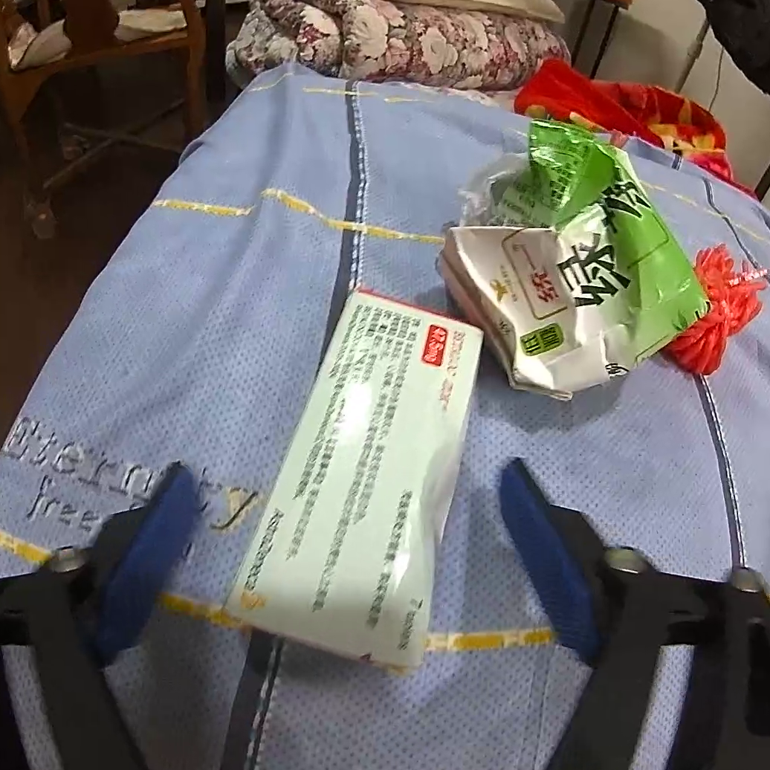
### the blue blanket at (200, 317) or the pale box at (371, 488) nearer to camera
pale box

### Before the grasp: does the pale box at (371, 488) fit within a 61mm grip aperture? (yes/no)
yes

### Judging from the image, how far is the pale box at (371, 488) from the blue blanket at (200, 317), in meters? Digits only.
0.090

